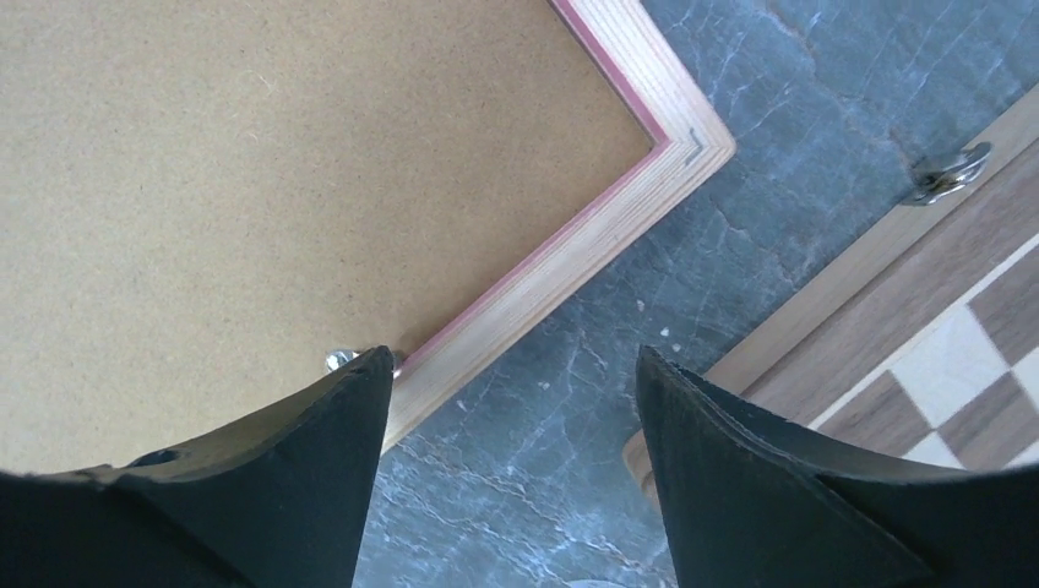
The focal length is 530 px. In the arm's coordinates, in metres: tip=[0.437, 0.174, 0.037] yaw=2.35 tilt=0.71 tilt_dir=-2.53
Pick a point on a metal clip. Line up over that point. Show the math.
Metal clip: pixel (942, 174)
Where the gripper would land: (509, 348)
Gap right in the picture ≈ 0.138 m
Gap up in the picture ≈ 0.051 m
Picture right, in the arm's axes = (cos(yaw), sin(yaw)) = (cos(2.35), sin(2.35)) = (-0.703, 0.711)
Picture up, in the arm's axes = (-sin(yaw), cos(yaw)) = (-0.711, -0.703)
Move = gap right × picture right + gap up × picture up = 0.138 × (-0.703, 0.711) + 0.051 × (-0.711, -0.703) = (-0.133, 0.062) m
New position = tip + move = (0.437, 0.174) + (-0.133, 0.062) = (0.304, 0.236) m
Distance to move = √((-0.133)² + 0.062²) = 0.147 m
Lined up already (within 0.02 m)? 0.147 ≥ 0.02, so no
